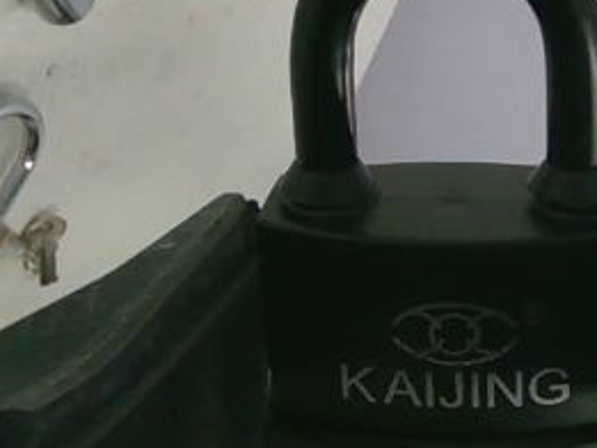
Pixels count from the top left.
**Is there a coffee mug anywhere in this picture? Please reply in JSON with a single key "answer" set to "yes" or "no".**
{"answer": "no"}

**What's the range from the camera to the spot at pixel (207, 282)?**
11.5 cm

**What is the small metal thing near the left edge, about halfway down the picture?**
It looks like a small bunch of keys.

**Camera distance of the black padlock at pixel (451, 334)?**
12.9 cm

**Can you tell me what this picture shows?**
A close-up of a black padlock marked KAIJING beside a dark gripper jaw, with keys and shiny curved metal lying on a pale surface at the left.

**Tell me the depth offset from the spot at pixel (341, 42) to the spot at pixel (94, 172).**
36.9 cm

